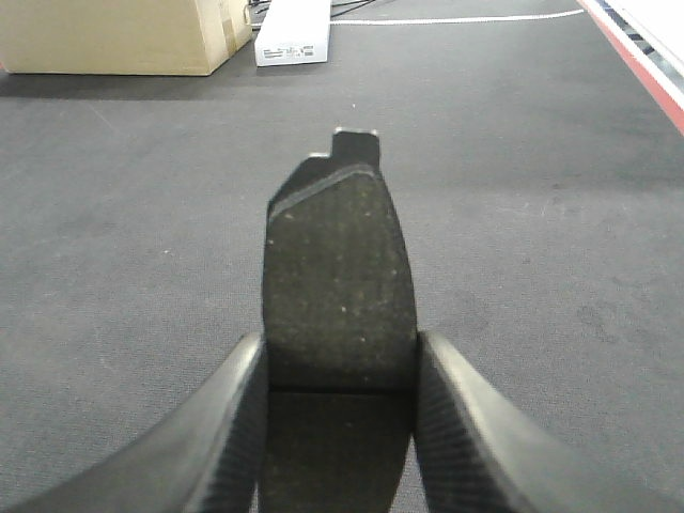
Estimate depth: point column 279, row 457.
approx. 12.5 cm
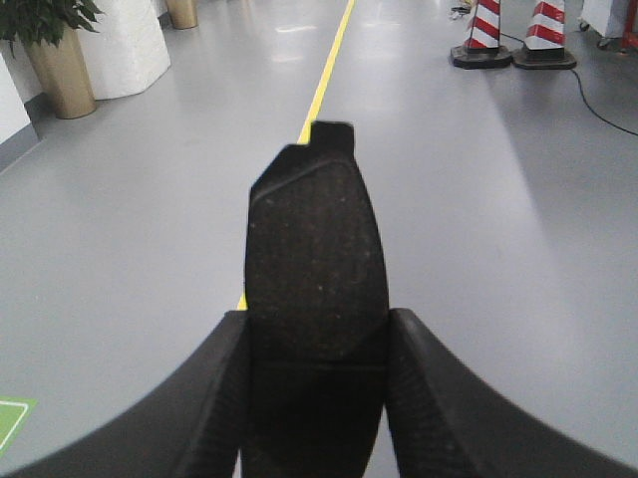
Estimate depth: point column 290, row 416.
approx. 12.3 cm
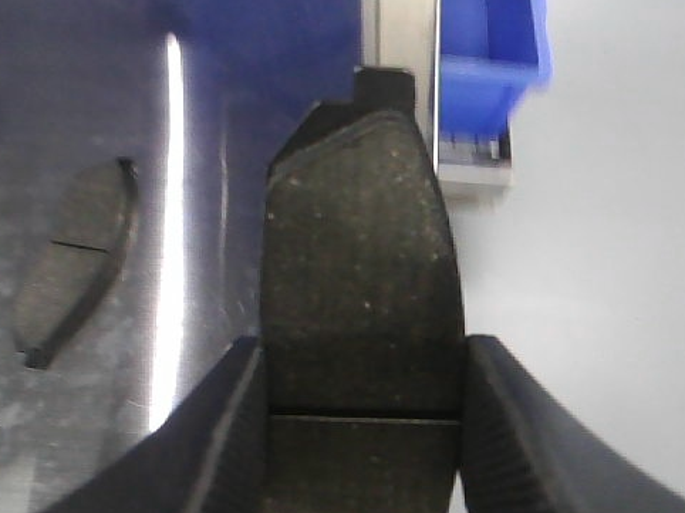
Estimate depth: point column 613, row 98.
approx. 116.6 cm
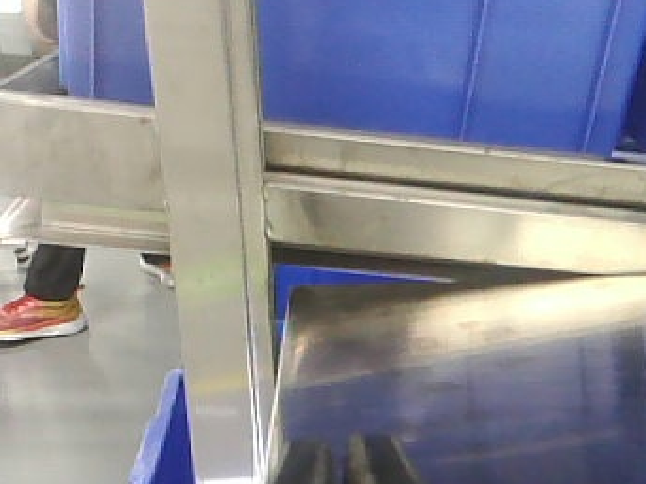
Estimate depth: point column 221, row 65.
approx. 55.6 cm
